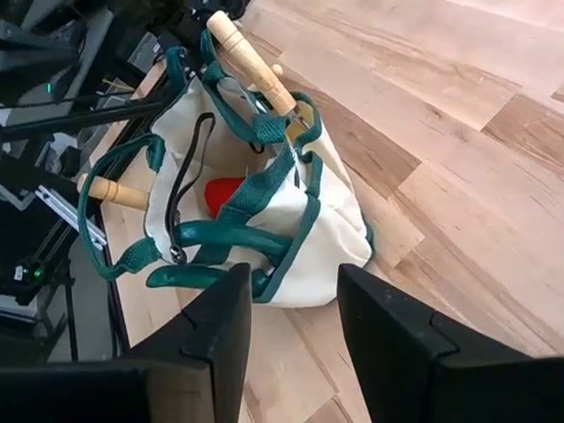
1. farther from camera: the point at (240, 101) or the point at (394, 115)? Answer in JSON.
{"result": "point at (394, 115)"}
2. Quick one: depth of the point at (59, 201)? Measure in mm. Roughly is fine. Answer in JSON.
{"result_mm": 650}
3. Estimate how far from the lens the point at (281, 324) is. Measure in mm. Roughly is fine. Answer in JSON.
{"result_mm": 357}
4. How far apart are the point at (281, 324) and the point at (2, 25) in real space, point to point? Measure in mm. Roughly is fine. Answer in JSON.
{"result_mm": 347}
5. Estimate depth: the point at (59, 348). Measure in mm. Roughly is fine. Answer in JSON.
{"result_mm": 2584}
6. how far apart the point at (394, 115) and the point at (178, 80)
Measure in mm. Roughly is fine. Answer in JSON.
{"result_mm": 201}
